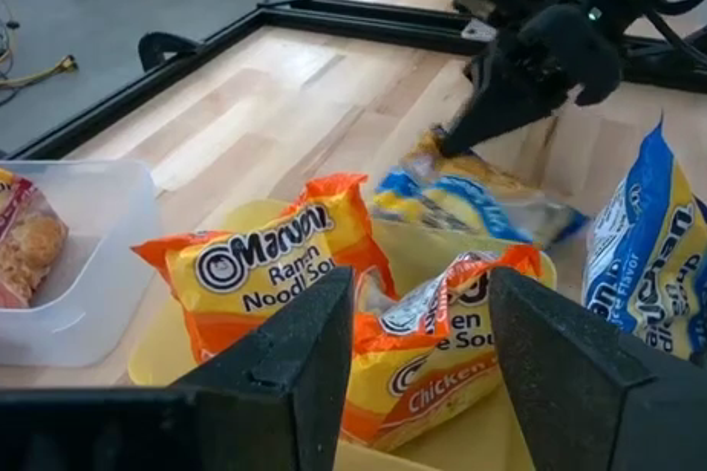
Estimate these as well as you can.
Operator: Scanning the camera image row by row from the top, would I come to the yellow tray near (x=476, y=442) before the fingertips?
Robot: nope
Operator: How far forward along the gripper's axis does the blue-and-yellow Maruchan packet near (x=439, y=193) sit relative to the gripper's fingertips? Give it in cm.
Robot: 20.7
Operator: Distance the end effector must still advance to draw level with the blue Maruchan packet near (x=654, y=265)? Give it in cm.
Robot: 6.7
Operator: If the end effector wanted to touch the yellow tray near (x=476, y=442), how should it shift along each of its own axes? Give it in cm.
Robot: right by 4.0, down by 14.5, forward by 9.7
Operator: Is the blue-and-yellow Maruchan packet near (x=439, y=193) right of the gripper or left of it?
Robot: right
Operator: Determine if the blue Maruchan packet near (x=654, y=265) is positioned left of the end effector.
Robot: nope
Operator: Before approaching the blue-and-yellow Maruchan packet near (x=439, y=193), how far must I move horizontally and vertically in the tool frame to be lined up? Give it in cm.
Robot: right by 2.9, down by 5.0
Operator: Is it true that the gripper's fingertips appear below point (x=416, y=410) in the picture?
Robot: nope
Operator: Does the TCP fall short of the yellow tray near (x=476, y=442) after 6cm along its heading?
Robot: yep
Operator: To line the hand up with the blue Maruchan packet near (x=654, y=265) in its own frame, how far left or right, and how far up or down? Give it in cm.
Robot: right by 9.2, down by 2.9
